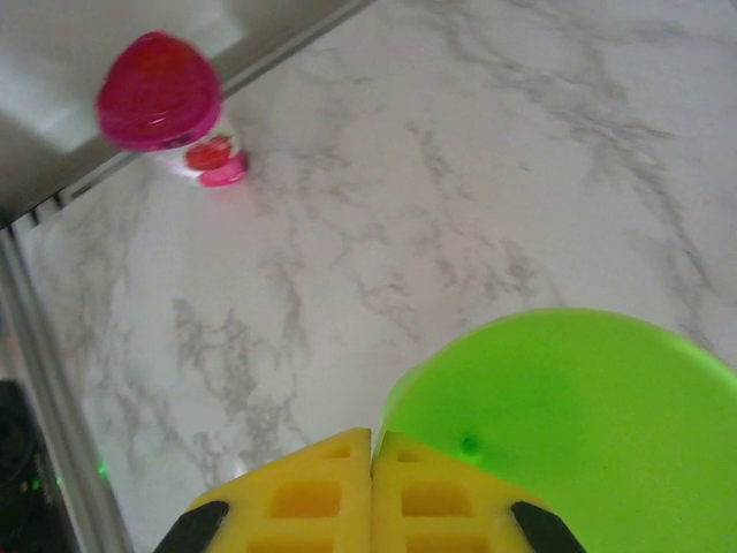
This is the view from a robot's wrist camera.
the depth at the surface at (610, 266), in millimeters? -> It's about 341 mm away.
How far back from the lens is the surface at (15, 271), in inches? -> I'd say 17.7 in.
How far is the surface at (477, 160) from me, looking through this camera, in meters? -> Somewhere near 0.387 m.
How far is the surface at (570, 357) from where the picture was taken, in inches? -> I'd estimate 4.4 in.
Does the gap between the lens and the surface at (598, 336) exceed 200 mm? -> No
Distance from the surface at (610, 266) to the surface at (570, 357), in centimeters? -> My estimate is 26.6 cm.
